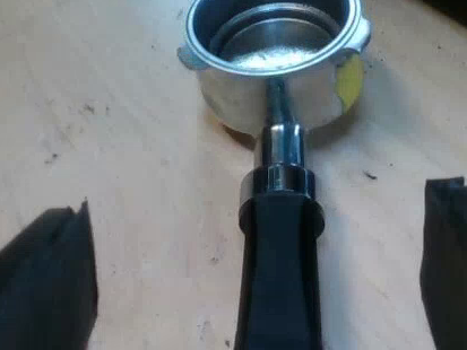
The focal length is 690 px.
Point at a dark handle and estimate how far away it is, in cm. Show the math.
Pixel: (282, 222)
Endpoints: (243, 270), (316, 270)
Apparent span = 316 − 243 = 73 px
Actual span ≈ 2.0 cm
Distance from the camera = focal length × actual span ÷ apparent span = 690 × 2.0 ÷ 73 = 18.9 cm
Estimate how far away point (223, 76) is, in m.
0.22
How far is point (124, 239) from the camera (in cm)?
22.2
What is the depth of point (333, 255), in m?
0.22
